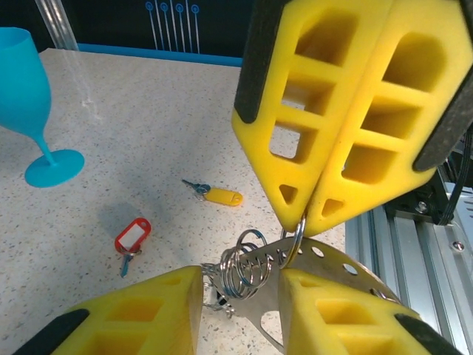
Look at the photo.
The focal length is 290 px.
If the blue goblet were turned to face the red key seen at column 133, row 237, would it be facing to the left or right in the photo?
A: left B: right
B
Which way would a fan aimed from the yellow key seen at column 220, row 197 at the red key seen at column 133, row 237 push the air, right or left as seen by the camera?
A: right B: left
B
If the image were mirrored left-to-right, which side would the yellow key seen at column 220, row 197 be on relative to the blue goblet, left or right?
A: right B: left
B
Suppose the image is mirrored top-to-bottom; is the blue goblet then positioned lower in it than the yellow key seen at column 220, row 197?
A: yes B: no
A
